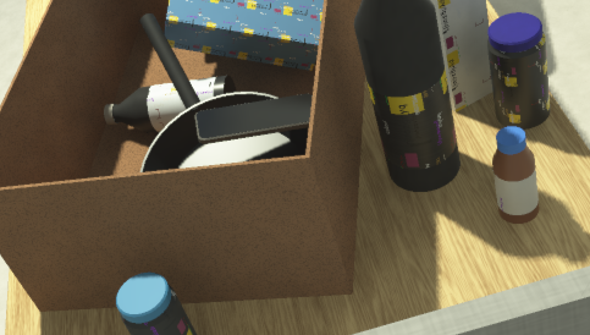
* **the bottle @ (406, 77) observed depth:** 1.00 m
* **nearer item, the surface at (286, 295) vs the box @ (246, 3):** the surface at (286, 295)
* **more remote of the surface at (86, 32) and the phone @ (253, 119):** the surface at (86, 32)
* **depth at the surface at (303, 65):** 1.31 m
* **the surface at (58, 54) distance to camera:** 1.24 m
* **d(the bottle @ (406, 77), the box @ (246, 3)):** 0.37 m
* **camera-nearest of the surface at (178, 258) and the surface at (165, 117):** the surface at (178, 258)
